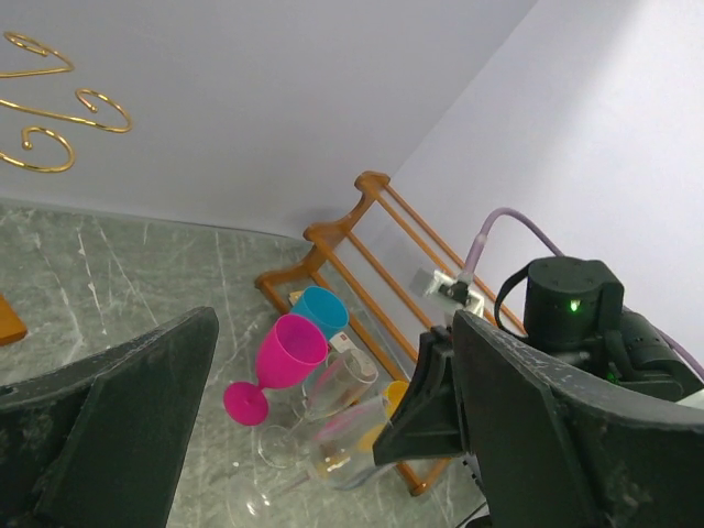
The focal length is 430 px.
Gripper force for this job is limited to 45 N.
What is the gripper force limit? 45 N
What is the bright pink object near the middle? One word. Goblet
Farther one, pixel (686,378) or the blue cup @ (322,308)? The blue cup @ (322,308).
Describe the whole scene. A grey marble-patterned surface holds a bright pink goblet, a blue cup and several clear glasses lying close together beside a wooden slatted rack. Curled gold metal hooks show at the upper left, and plain pale walls are behind. Dark gripper fingers fill the lower edges, with another black robotic device with a green light at the right.
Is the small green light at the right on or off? It is on
